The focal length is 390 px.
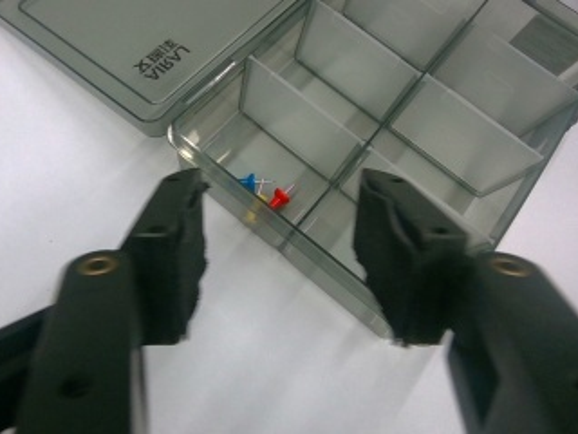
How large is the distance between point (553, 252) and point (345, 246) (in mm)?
113

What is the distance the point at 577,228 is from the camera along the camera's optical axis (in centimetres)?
22.4

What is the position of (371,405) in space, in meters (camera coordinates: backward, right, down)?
(-0.172, 0.035, 0.081)

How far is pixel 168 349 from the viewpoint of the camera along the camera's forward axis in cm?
16.1

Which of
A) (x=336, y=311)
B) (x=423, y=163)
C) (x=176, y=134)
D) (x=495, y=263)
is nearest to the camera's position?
(x=495, y=263)

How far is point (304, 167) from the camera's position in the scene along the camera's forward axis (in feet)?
0.658

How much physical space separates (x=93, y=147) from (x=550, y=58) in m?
0.257

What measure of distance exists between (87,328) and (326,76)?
19.0cm

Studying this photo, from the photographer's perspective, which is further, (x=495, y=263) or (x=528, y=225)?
(x=528, y=225)

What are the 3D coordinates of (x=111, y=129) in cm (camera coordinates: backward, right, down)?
(-18.7, -8.9, -4.4)

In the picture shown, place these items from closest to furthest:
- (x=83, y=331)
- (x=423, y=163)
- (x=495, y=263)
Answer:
(x=83, y=331)
(x=495, y=263)
(x=423, y=163)

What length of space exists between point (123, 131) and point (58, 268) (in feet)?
0.239

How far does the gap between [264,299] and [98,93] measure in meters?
0.121

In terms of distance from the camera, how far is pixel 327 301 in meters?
0.182

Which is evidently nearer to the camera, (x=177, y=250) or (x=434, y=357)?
(x=177, y=250)

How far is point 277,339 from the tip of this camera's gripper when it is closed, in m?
0.076

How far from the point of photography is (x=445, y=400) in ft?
0.587

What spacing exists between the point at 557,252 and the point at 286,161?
0.490ft

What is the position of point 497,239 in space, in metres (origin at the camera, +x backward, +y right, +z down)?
(-0.164, 0.083, 0.009)

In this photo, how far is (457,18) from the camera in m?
0.203

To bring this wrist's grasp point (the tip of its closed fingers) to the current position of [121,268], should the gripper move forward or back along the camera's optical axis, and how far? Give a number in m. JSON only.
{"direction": "back", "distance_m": 0.040}

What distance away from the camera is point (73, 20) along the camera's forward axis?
0.197 meters

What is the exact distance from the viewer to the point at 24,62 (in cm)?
18.8

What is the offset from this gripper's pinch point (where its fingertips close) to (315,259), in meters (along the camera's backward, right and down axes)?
(-0.036, 0.009, 0.010)

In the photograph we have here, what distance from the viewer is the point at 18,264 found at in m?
0.158

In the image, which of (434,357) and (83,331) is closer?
(83,331)

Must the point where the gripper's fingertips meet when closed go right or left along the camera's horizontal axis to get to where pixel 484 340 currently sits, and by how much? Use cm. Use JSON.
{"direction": "right", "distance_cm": 3.3}
